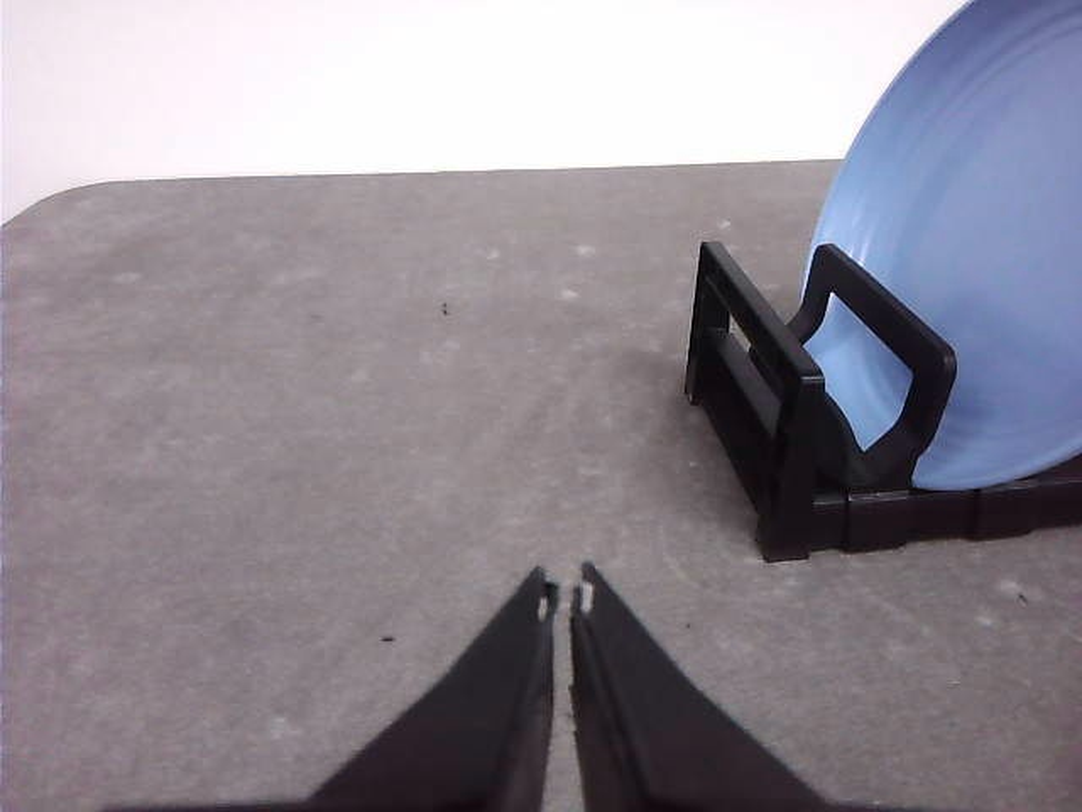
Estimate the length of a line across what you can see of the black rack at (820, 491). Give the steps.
Actual span ≈ 10.5 cm
Edge pixels: (867, 275), (896, 545)
Span in pixels = √((896 - 867)² + (545 - 275)²) = 272 px
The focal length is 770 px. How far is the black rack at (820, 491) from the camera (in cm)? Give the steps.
Depth = focal length · actual span / span in pixels = 770 · 10.5 / 272 = 29.7 cm
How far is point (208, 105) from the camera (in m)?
0.662
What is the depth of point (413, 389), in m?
0.388
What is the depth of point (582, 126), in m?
0.689
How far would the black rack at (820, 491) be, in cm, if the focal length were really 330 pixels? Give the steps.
Depth = focal length · actual span / span in pixels = 330 · 10.5 / 272 = 12.7 cm
